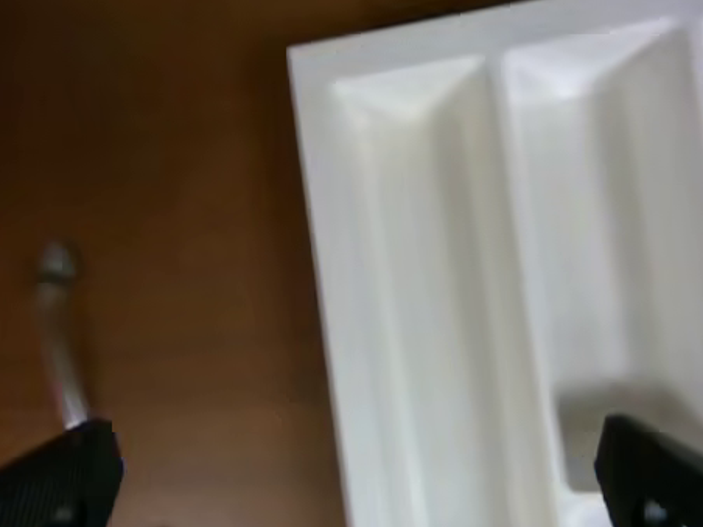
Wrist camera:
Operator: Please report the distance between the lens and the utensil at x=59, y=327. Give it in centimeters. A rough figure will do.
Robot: 31 centimeters
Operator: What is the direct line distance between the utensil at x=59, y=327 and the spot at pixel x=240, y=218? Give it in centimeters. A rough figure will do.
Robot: 13 centimeters
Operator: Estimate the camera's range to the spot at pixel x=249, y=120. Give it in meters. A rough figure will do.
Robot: 0.30 meters
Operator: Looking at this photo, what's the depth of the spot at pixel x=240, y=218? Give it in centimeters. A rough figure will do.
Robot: 30 centimeters
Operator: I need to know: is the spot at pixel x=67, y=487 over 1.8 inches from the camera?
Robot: Yes
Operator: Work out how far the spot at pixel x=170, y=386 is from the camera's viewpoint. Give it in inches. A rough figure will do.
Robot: 12 inches
